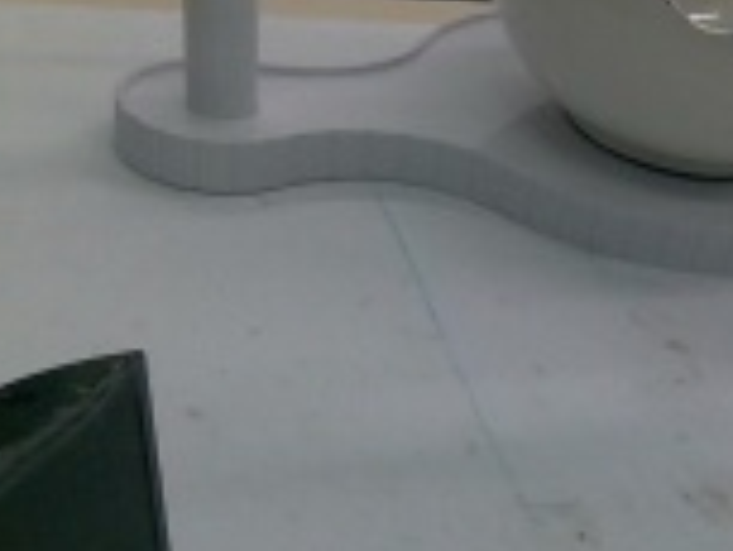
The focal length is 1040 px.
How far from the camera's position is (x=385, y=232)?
0.29m

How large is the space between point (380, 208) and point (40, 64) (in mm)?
127

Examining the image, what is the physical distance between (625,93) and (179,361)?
0.14 m

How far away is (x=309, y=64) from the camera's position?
35.1 cm

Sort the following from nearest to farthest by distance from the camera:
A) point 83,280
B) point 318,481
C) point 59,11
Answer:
point 318,481 → point 83,280 → point 59,11

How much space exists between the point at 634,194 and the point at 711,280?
0.03 m

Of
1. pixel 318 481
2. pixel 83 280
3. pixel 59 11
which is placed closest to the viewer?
pixel 318 481

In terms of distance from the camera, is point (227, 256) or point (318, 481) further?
point (227, 256)

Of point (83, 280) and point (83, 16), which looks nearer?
point (83, 280)

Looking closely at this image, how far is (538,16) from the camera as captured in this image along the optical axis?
288 mm

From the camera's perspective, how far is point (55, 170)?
0.988 ft

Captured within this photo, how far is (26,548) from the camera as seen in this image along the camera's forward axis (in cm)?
7.3

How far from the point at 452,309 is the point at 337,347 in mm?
34

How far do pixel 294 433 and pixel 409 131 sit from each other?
0.12 metres

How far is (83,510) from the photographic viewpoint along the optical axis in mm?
80

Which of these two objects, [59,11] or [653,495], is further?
[59,11]

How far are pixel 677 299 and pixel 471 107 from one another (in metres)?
0.10

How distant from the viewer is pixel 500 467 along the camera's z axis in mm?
218

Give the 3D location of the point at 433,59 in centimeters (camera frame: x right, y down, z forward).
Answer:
(2.4, -7.3, 36.2)

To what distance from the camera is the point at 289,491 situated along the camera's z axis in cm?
20.8

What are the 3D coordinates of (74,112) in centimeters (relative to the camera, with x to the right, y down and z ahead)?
(-8.4, -4.8, 33.0)

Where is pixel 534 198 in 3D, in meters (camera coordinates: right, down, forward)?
(0.049, -0.022, 0.297)

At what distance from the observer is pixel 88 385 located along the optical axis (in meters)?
0.09
